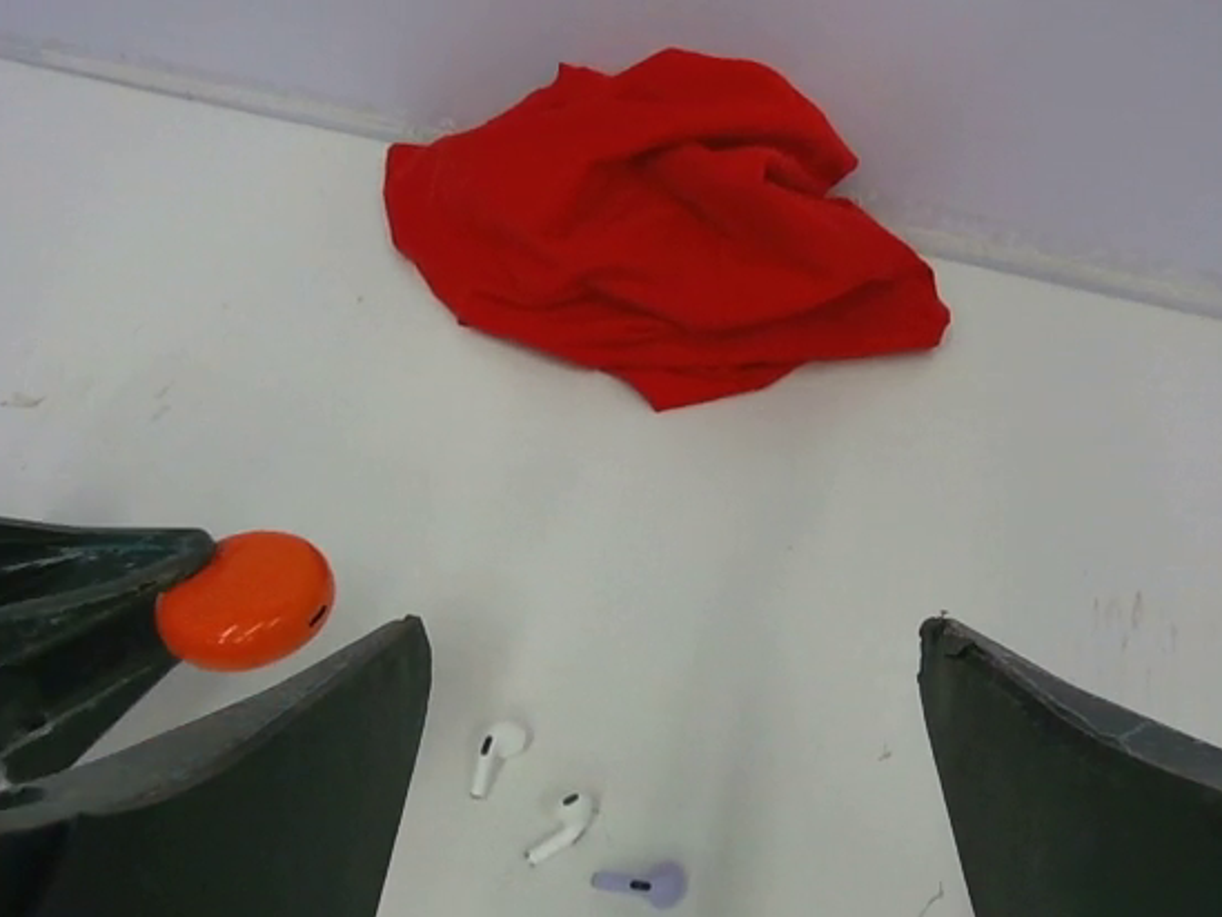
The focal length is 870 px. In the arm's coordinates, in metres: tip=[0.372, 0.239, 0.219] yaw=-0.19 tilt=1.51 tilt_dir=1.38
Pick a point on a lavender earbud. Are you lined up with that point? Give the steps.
Lavender earbud: pixel (662, 884)
Spot straight below the gripper: (638, 909)
Error right in the picture ≈ 0.008 m
Error up in the picture ≈ 0.008 m
Picture right, in the arm's axes = (cos(yaw), sin(yaw)) = (cos(-0.19), sin(-0.19)) = (0.982, -0.189)
Picture up, in the arm's axes = (-sin(yaw), cos(yaw)) = (0.189, 0.982)
Move = error right × picture right + error up × picture up = 0.008 × (0.982, -0.189) + 0.008 × (0.189, 0.982) = (0.009, 0.006) m
New position = tip + move = (0.372, 0.239) + (0.009, 0.006) = (0.381, 0.245) m
Length of the move = √(0.009² + 0.006²) = 0.011 m
Lined up (within 0.02 m)? 0.011 < 0.02, so yes
